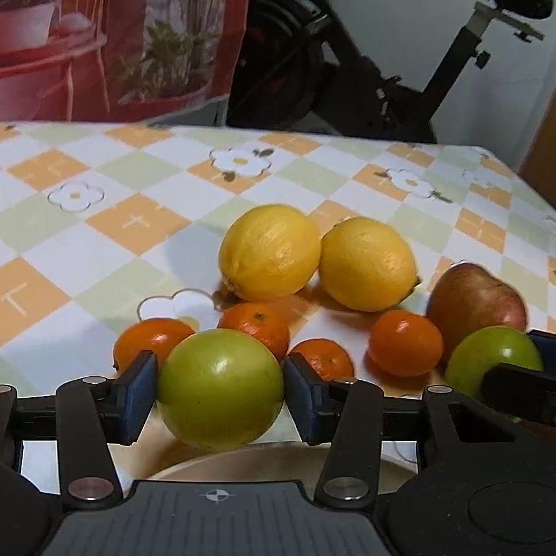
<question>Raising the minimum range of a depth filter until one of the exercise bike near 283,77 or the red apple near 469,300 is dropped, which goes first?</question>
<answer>the red apple</answer>
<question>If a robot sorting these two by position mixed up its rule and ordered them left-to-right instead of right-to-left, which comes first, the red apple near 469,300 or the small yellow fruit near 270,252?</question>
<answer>the small yellow fruit</answer>
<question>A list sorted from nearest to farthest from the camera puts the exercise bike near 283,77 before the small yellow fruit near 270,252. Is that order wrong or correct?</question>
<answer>wrong</answer>
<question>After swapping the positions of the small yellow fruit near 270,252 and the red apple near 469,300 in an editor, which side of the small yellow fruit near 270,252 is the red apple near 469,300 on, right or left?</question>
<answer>left</answer>
